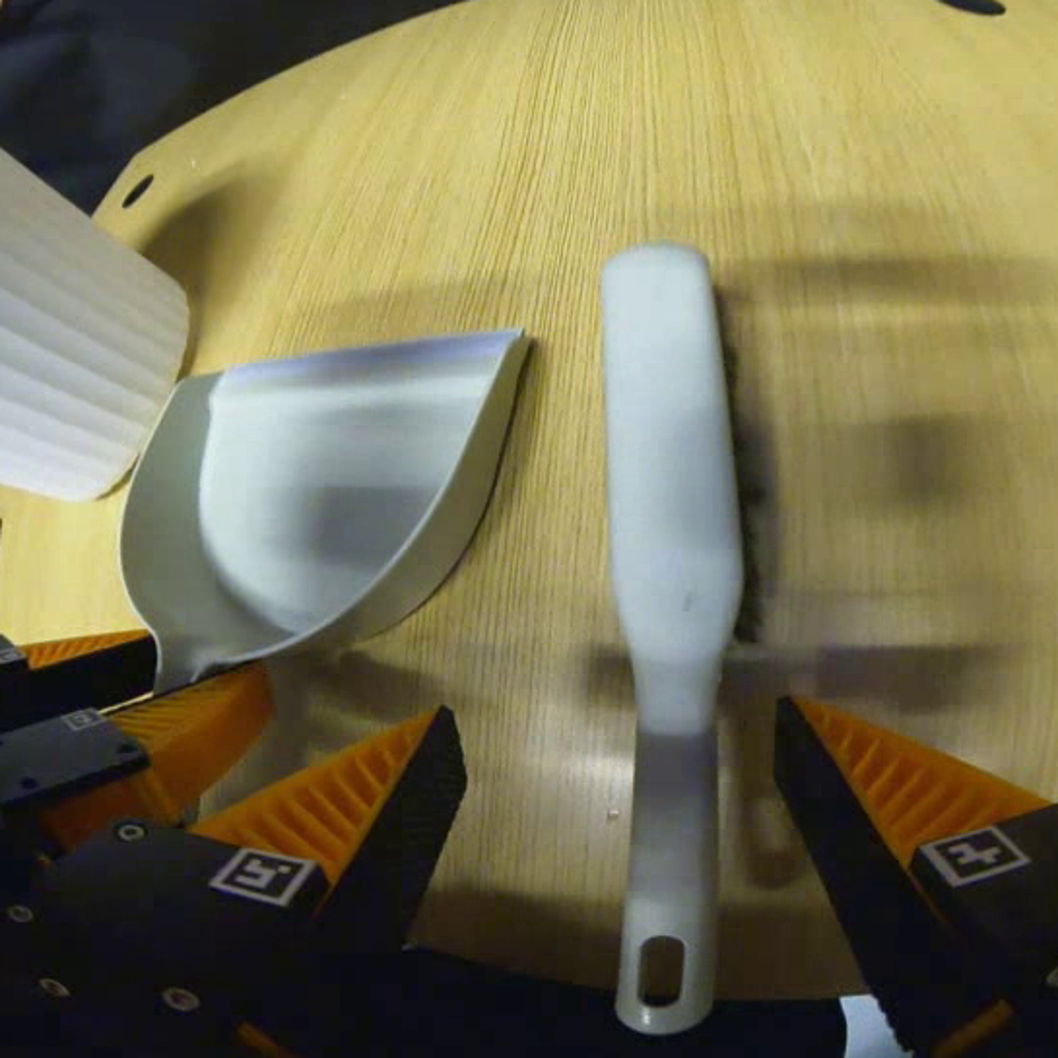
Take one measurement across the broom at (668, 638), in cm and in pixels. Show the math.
Physical span ≈ 2.8 cm
Edges: (625, 639), (734, 637)
Span in the image = √((734 - 625)² + (639 - 637)²) = 109 px
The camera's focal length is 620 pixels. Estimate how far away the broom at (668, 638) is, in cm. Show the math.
Distance from the camera = focal length × physical span / span in the image = 620 × 2.8 / 109 = 15.9 cm
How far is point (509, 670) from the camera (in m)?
0.20
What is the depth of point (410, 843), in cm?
10.1
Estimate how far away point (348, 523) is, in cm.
24.1
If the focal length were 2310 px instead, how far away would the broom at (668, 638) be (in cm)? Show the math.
Distance from the camera = focal length × physical span / span in the image = 2310 × 2.8 / 109 = 59.3 cm
